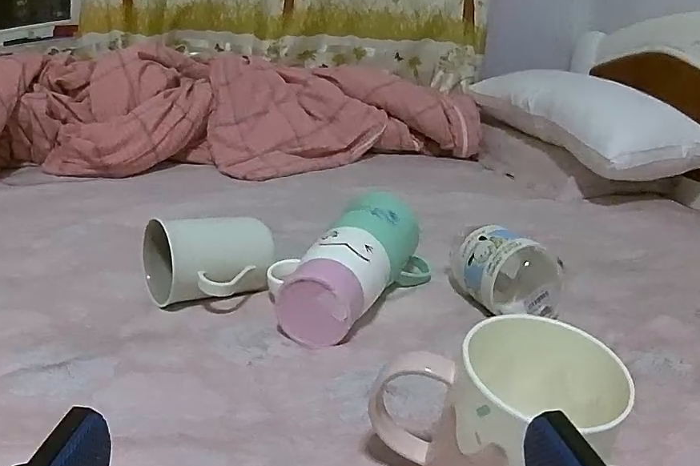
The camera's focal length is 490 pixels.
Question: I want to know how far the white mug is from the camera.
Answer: approximately 43.2 centimeters

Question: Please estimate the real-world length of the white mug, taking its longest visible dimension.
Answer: approximately 13.2 centimeters

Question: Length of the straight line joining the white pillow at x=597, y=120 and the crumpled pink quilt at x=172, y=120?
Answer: approximately 91.6 centimeters

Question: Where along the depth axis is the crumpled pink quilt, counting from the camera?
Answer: approximately 102.3 centimeters

